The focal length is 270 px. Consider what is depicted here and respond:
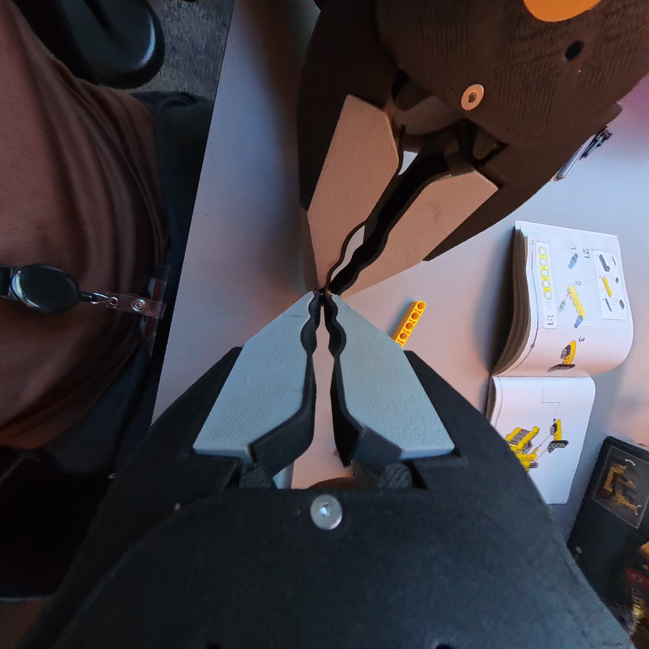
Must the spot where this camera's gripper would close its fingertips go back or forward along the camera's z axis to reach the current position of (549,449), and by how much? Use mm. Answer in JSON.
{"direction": "forward", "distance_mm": 84}

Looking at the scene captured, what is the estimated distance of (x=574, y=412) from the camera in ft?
0.762

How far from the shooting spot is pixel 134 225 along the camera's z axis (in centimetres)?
23.4

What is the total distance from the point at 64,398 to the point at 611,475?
503 mm

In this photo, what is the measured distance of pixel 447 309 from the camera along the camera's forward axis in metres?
0.203

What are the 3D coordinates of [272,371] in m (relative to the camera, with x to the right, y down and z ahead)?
(-0.016, 0.015, 0.086)

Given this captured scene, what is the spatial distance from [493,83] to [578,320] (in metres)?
0.196

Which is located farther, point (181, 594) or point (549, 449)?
point (549, 449)

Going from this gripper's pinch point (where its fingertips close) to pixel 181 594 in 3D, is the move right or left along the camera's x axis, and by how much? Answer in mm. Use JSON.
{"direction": "left", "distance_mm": 21}

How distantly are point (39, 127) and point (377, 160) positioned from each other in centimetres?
20.5

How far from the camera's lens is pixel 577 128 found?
8.3 centimetres

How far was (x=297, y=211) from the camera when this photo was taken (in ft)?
0.565

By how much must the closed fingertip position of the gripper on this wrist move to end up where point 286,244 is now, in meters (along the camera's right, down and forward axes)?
(-0.024, -0.037, 0.021)

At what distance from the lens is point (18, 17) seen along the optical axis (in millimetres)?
147

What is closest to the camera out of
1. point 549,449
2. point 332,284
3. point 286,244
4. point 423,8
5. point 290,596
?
point 290,596

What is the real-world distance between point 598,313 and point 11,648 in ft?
1.777

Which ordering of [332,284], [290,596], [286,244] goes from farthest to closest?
[286,244] → [332,284] → [290,596]

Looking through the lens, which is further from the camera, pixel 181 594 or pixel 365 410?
pixel 365 410

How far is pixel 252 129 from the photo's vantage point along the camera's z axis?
0.161 metres

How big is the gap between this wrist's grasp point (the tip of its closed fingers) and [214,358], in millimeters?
82

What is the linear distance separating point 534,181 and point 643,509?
29.5cm

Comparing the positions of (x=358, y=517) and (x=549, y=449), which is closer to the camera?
(x=358, y=517)

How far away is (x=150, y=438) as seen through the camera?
66mm

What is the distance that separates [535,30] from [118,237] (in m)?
0.266

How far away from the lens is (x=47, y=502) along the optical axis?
48.6 cm

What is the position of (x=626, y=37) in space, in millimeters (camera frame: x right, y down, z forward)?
(73, -69, 66)

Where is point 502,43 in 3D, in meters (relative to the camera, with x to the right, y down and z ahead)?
(0.044, -0.070, 0.068)
